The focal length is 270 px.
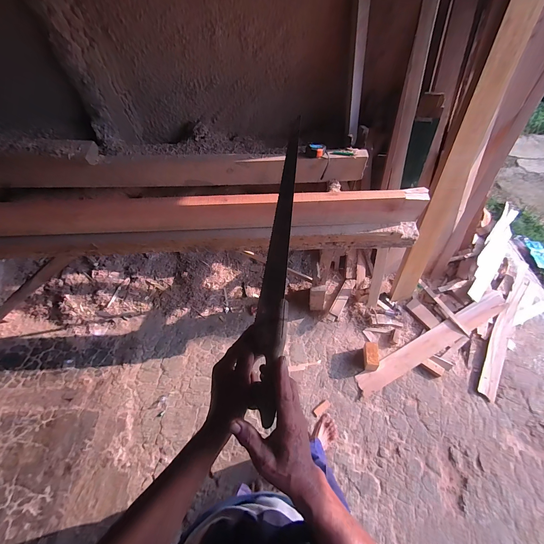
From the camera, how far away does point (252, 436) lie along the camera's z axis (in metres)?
0.34

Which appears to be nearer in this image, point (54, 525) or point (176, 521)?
point (176, 521)

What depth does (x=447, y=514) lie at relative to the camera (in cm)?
108.2

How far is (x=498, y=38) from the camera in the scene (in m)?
0.87

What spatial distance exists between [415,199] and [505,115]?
76.6 cm

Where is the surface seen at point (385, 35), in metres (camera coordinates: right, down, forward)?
(0.446, -0.931, 1.051)

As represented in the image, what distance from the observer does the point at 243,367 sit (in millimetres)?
413

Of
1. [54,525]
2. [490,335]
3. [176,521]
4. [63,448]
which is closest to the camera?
[176,521]

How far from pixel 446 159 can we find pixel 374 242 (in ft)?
1.61

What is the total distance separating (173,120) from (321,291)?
1110mm

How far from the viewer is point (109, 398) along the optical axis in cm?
128.4

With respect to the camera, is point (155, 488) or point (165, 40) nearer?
point (155, 488)

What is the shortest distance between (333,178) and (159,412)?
4.449 ft

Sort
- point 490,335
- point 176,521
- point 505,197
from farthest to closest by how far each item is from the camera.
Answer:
point 505,197 > point 490,335 > point 176,521

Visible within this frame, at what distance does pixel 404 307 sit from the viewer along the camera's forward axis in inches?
59.80

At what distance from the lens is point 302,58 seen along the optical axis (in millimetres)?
1126

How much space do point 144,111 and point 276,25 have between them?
27.20 inches

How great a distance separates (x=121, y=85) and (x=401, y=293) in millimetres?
1704

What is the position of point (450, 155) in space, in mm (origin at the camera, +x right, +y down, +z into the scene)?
(720, -473, 1081)

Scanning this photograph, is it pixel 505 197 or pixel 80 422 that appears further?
pixel 505 197

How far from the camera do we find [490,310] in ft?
4.70

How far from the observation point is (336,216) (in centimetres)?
93.1

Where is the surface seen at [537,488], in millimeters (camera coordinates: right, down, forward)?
(1124, 914, 1131)
